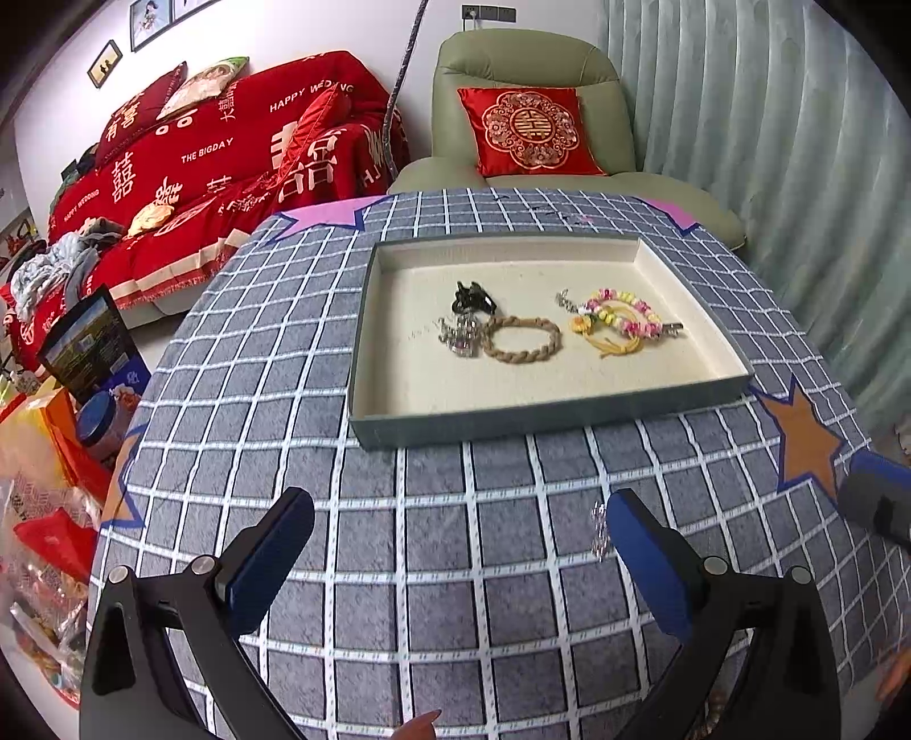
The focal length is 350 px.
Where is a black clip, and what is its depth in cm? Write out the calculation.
Pixel: (472, 299)
Opposite edges: (455, 297), (491, 298)
Size in pixels = √((491 - 455)² + (298 - 297)²) = 36 px
Real size ≈ 3.0 cm
Distance = focal length · real size / size in pixels = 350 · 3.0 / 36 = 29.2 cm
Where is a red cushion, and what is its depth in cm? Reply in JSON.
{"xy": [526, 129], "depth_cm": 85.8}
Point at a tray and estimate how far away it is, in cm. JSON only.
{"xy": [413, 394], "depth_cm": 23.4}
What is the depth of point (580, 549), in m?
0.17
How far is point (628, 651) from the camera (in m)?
0.13
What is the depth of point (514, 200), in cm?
47.3
